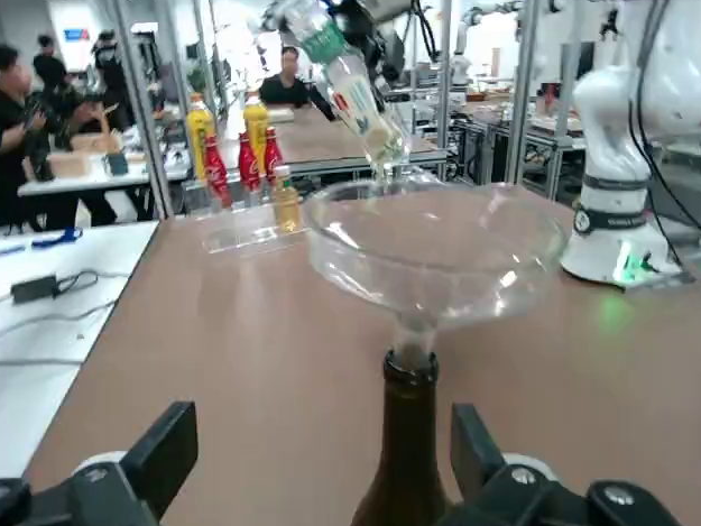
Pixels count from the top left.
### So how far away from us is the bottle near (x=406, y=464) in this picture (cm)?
25 centimeters

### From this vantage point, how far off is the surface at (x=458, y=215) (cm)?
23 centimeters

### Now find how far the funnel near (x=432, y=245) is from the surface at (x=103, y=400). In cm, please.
62 centimeters

